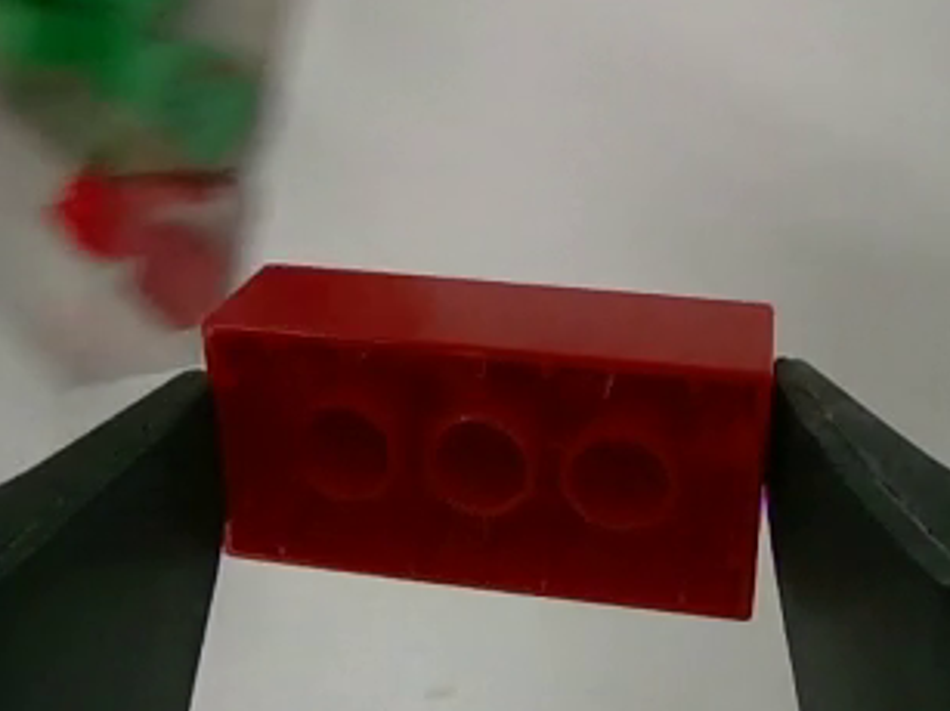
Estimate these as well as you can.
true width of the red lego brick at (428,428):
0.03 meters
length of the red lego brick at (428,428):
0.06 meters
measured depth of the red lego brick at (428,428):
0.13 meters
